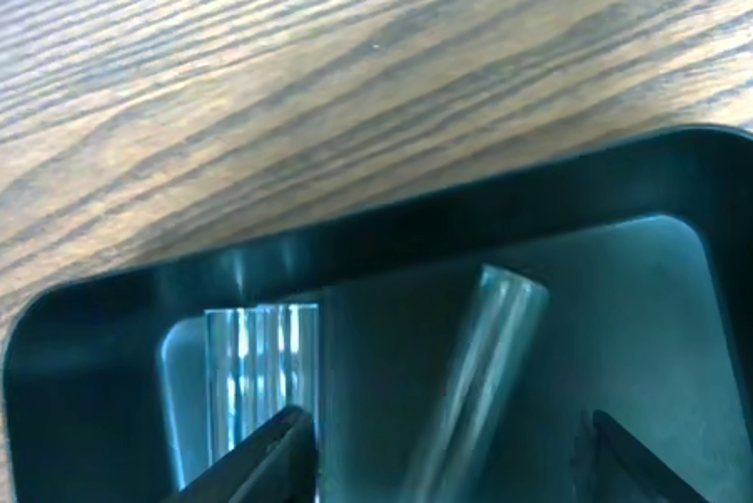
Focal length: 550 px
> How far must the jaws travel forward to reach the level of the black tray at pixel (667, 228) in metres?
0.057
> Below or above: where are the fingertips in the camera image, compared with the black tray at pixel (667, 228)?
below
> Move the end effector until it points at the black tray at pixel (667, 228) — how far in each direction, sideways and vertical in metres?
right: 0.056 / up: 0.018
